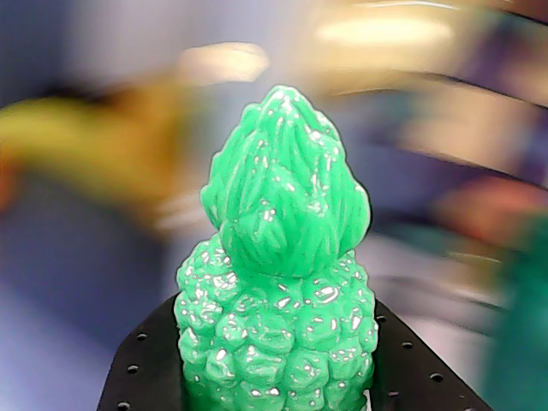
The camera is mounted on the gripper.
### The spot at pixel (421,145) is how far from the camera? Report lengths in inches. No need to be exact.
13 inches

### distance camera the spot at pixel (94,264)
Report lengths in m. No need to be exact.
0.34 metres

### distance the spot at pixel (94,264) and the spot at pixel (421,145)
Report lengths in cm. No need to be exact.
21 centimetres

